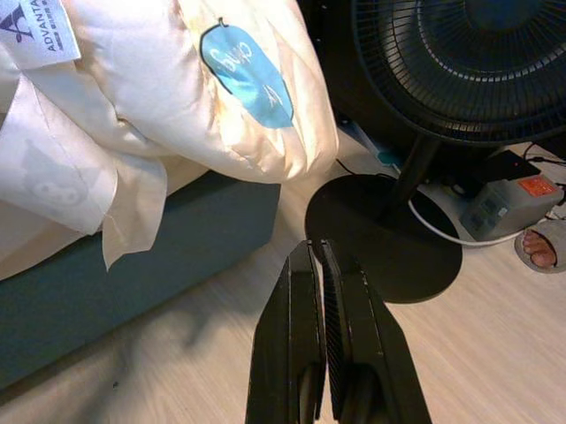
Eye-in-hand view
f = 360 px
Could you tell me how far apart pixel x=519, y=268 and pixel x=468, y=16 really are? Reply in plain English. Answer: Around 572 mm, point to point.
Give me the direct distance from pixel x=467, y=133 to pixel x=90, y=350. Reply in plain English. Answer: About 630 mm.
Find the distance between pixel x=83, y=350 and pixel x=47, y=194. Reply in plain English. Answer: Around 461 mm, point to point.
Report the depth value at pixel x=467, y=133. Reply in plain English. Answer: Pixel x=467, y=133 sits about 467 mm away.
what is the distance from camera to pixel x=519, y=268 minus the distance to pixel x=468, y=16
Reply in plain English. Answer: 341 mm more distance.
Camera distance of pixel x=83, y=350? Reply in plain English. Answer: 548 mm or so.
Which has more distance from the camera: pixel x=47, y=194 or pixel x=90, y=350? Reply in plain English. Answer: Probably pixel x=90, y=350.
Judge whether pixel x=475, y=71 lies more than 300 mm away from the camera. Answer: yes
